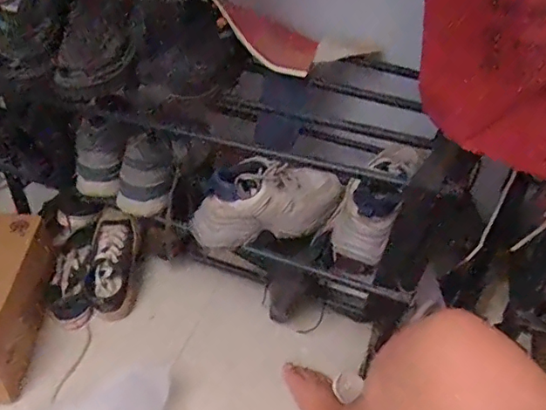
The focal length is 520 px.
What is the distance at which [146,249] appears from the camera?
1028 mm

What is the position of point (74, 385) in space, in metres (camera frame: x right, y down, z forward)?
(-0.353, 0.320, 0.910)

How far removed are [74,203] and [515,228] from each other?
0.79 meters

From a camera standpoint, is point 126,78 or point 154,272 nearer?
point 126,78

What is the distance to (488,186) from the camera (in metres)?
0.68

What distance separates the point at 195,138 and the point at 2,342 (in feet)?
1.51

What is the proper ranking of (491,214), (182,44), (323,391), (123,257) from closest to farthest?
(491,214) < (182,44) < (323,391) < (123,257)

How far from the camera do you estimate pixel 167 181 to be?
0.85m

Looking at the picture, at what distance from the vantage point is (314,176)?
2.663 feet

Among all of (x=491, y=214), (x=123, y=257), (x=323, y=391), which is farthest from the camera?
(x=123, y=257)

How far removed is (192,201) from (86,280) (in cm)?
31.4

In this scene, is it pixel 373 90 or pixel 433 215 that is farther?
pixel 373 90

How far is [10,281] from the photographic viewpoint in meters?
0.88

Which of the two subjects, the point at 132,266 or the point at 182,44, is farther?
the point at 132,266

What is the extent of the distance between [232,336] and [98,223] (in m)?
0.35

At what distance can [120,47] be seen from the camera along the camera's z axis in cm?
78.7

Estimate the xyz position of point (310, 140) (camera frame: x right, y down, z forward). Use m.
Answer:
(0.061, -0.103, 0.826)

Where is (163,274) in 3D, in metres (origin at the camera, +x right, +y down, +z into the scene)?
(-0.218, 0.138, 1.024)

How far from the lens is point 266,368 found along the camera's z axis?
1011 millimetres

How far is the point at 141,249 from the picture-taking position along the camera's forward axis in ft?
3.37

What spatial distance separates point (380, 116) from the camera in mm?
878

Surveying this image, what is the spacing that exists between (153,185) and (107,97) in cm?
15.8

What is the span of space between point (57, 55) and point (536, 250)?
0.77 meters
